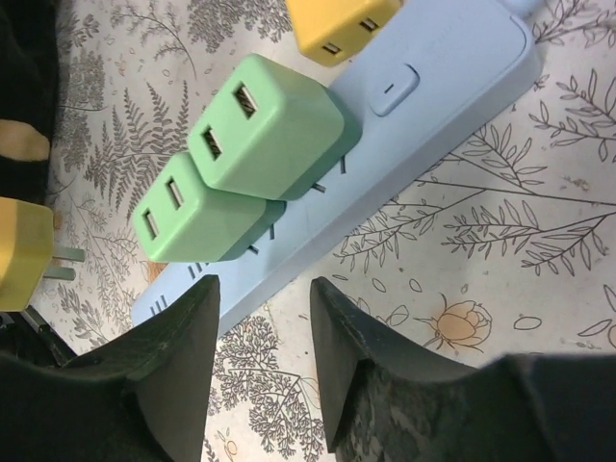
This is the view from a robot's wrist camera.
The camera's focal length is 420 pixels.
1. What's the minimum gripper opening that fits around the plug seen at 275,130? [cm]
Maybe 4.8 centimetres.
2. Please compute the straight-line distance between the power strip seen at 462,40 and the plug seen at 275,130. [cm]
Approximately 6.5 centimetres.
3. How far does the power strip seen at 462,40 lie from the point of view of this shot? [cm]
12.7 centimetres or so.
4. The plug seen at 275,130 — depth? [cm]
That's 12.3 centimetres.
